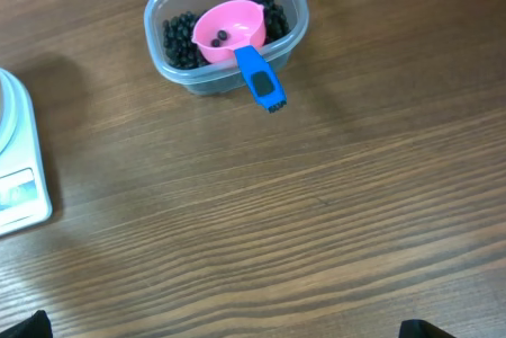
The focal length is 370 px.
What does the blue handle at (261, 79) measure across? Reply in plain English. The width of the blue handle at (261, 79) is 2.5 centimeters.
